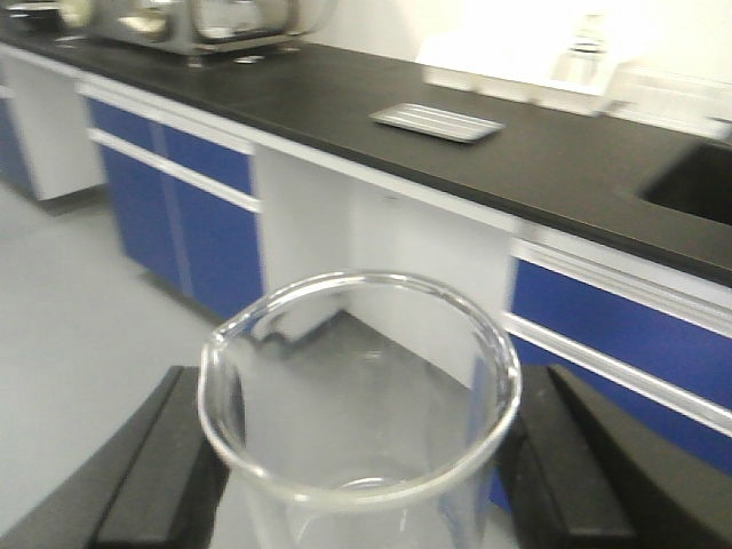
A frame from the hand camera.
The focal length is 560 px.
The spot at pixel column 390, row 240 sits 61.8 in from the camera.
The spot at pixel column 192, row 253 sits 65.0 in from the camera.
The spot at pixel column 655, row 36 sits 51.2 in from the camera.
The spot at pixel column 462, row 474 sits 3.6 in from the camera.
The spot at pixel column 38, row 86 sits 84.3 in from the camera.
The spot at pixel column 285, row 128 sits 45.5 in from the camera.
